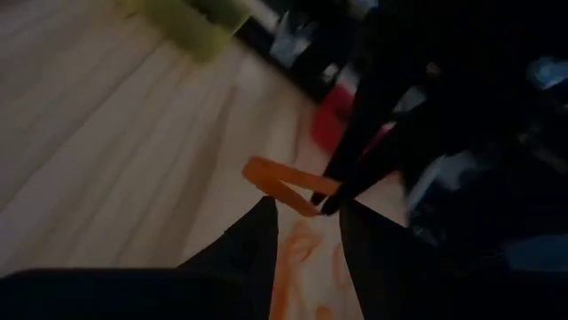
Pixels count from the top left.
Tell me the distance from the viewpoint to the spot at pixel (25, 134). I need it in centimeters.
24.9 centimeters
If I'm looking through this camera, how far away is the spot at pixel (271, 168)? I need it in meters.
0.112 meters
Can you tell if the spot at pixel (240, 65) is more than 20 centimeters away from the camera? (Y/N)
Y
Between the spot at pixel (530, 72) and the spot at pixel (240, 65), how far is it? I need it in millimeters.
448 millimeters
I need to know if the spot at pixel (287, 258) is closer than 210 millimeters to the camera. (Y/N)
N
